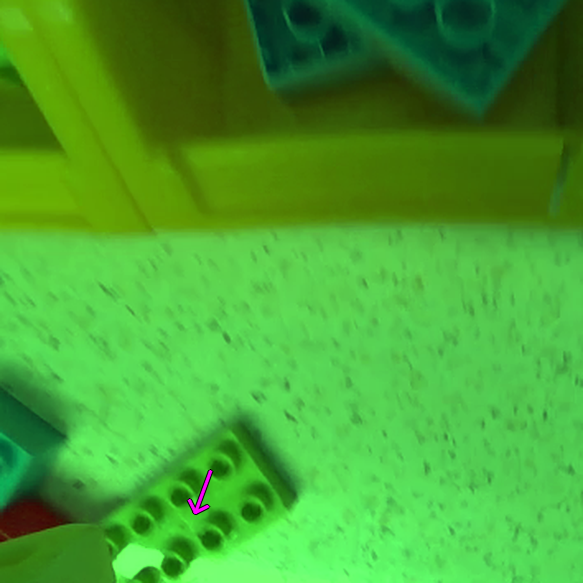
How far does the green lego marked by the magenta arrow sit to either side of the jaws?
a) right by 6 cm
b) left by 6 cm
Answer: b
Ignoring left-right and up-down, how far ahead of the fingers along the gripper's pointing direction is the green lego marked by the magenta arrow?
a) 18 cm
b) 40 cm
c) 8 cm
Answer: c
